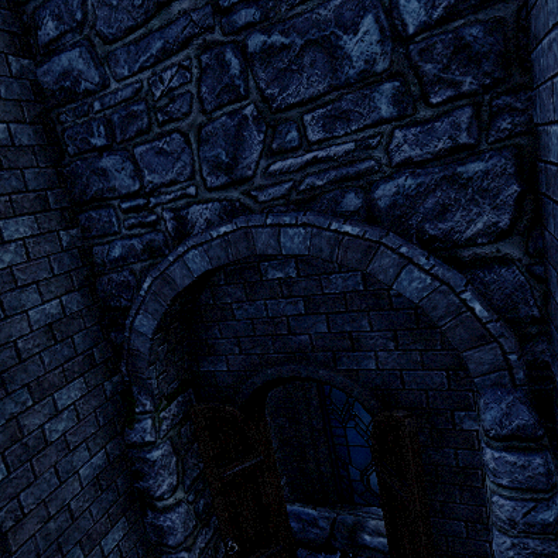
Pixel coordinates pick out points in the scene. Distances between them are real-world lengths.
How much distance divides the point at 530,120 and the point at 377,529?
5.19 meters

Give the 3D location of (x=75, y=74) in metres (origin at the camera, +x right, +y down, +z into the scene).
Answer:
(-1.73, -1.74, 3.68)

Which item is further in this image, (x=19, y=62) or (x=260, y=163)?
(x=19, y=62)

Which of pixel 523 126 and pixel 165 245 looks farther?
pixel 165 245

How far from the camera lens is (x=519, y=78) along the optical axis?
2753mm

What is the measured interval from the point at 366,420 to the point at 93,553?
4343 millimetres

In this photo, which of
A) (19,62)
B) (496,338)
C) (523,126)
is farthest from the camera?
(19,62)

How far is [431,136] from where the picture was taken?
117 inches

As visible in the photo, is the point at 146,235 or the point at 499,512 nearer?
the point at 499,512

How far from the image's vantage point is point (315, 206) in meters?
3.31

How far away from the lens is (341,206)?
3253 millimetres

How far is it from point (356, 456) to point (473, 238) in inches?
204

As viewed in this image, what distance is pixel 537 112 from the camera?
2.62m

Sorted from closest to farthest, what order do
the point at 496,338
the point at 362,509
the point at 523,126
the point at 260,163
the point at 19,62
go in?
the point at 523,126, the point at 496,338, the point at 260,163, the point at 19,62, the point at 362,509

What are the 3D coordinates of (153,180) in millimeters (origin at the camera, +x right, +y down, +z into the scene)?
(-1065, -827, 3696)

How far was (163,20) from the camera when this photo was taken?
10.9 ft

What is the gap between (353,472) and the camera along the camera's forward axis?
7334 mm

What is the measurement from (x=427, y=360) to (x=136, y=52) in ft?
11.4

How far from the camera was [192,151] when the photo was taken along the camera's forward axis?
3.51 metres

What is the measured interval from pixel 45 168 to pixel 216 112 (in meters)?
1.67

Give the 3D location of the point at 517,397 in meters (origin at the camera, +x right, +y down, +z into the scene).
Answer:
(1.52, 0.77, 3.13)

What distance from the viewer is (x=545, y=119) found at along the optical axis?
7.90 ft

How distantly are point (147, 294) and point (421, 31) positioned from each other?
279 centimetres
